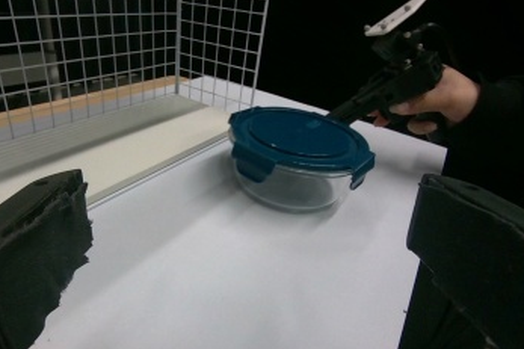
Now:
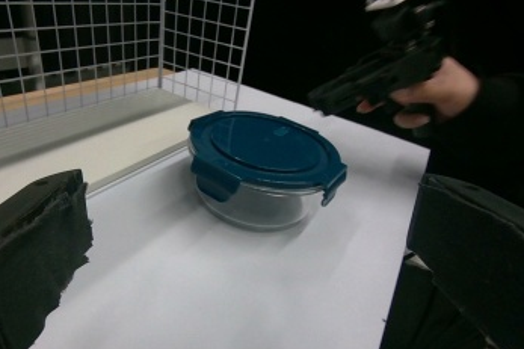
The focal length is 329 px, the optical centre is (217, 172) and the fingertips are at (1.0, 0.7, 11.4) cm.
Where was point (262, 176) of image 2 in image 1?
[296, 159]
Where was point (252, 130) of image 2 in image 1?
[287, 122]
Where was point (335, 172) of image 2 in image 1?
[364, 159]
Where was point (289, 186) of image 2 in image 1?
[320, 168]
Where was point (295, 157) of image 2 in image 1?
[325, 145]
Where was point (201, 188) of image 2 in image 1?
[240, 170]
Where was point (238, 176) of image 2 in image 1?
[274, 158]
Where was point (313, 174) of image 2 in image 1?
[342, 159]
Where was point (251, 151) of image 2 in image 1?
[285, 140]
